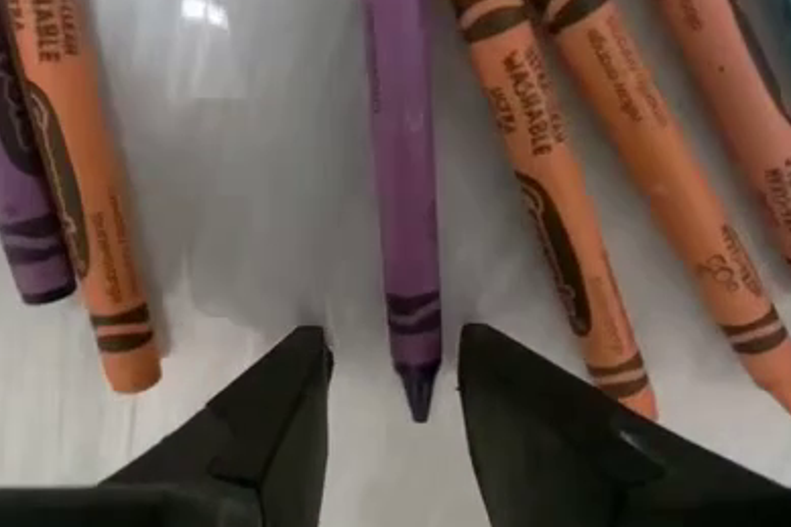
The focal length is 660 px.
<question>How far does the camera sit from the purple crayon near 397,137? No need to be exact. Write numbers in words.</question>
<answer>ninety millimetres</answer>
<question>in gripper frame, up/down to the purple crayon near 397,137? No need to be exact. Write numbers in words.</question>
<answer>thirty-eight millimetres up</answer>
